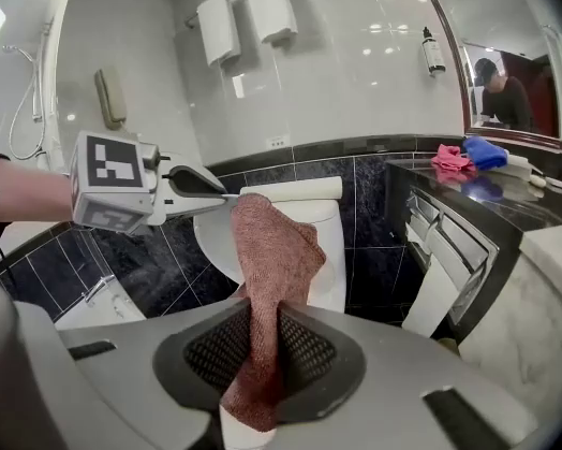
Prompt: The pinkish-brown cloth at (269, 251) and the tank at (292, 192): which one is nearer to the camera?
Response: the pinkish-brown cloth

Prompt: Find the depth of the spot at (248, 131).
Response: approx. 59.6 centimeters

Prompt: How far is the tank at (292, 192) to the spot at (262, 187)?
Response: approx. 13.0 centimeters

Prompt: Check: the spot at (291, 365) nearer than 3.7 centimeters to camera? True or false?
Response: false

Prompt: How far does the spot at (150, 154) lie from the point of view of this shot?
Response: approx. 13.5 centimeters

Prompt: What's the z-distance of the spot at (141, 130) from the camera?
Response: approx. 40.0 centimeters

